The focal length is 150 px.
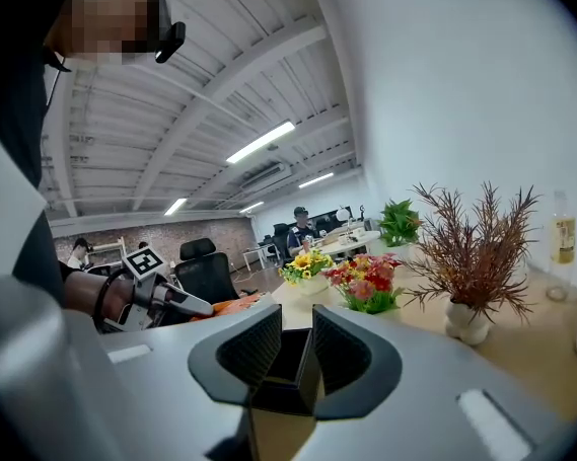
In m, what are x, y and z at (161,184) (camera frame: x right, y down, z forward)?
(-3.105, -1.103, 3.111)

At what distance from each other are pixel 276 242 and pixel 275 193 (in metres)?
3.142

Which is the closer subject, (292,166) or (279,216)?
(292,166)

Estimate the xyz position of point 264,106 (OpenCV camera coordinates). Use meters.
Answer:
(-0.418, -1.980, 2.066)

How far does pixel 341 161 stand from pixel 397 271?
193.49 inches

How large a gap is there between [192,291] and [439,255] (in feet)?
5.302

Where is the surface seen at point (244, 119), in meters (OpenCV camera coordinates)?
(-0.753, -1.858, 2.204)

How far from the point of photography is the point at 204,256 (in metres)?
1.403

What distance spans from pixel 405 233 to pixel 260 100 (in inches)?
102.07

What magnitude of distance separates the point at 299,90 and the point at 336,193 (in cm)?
337.9

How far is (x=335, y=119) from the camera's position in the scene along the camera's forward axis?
242.4 cm

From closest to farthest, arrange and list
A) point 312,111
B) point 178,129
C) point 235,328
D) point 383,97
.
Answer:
point 235,328
point 383,97
point 178,129
point 312,111

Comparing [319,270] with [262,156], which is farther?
[262,156]

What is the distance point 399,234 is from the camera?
0.535 m

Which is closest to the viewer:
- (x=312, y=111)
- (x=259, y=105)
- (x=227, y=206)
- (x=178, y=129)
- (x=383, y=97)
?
(x=383, y=97)

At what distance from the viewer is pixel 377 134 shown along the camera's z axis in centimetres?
166.1

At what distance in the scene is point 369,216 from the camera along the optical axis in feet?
14.910

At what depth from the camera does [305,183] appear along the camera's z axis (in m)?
4.919

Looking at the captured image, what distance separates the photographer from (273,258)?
221.83 inches

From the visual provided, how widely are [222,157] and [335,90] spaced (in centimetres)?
264.1

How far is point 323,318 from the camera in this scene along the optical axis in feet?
0.272

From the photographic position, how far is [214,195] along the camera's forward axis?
4.486 m

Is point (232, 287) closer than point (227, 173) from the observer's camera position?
Yes
